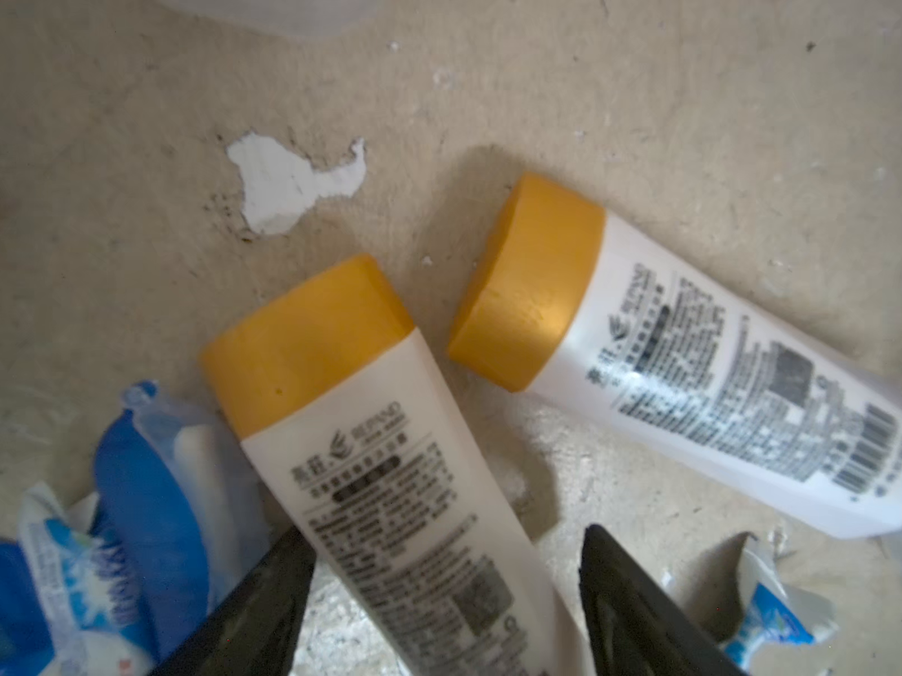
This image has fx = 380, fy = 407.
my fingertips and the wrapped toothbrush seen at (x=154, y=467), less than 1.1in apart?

no

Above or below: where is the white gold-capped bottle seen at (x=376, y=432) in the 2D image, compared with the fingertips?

above

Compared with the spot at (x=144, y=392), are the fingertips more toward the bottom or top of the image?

bottom

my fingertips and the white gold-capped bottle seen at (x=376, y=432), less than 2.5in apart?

yes

